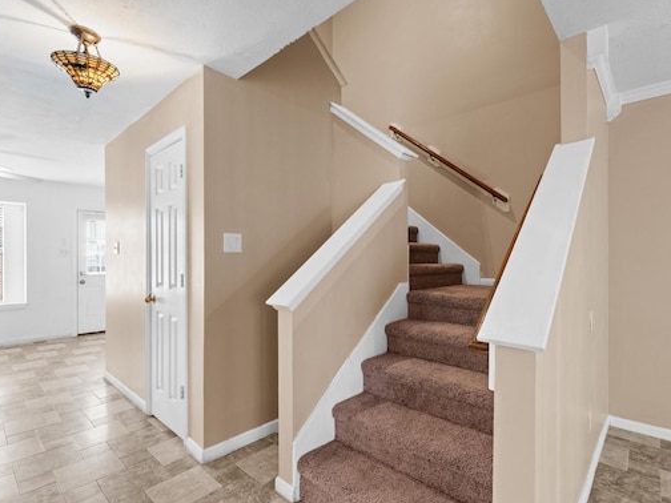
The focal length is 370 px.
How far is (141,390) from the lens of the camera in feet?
10.7

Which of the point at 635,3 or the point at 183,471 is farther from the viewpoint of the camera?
the point at 183,471

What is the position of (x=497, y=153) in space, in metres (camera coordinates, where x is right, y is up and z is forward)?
(1.55, 0.93, 3.46)

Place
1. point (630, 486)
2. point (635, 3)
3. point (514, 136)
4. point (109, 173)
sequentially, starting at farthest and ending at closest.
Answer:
point (109, 173), point (514, 136), point (630, 486), point (635, 3)

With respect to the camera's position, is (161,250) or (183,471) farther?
(161,250)

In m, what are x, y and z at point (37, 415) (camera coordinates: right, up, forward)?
(-2.49, -1.38, 3.21)

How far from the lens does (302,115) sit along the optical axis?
2.93 meters

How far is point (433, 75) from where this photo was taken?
3966 mm

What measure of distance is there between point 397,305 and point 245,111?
1741 millimetres

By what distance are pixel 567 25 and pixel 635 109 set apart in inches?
50.4

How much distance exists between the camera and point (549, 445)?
49.4 inches

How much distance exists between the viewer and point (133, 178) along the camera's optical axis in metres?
3.40

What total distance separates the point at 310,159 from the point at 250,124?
1.81 feet

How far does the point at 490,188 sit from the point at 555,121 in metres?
0.75

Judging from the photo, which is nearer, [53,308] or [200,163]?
[200,163]

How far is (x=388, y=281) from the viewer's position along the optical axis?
2635 mm

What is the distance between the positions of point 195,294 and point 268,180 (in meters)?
0.94

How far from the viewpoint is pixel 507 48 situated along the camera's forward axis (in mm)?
3409

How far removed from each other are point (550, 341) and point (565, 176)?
90cm

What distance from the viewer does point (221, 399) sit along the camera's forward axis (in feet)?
8.17

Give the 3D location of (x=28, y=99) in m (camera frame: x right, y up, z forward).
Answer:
(-2.29, 1.14, 2.89)

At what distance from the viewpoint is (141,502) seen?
2.03 metres

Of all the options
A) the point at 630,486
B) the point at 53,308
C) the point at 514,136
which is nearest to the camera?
the point at 630,486
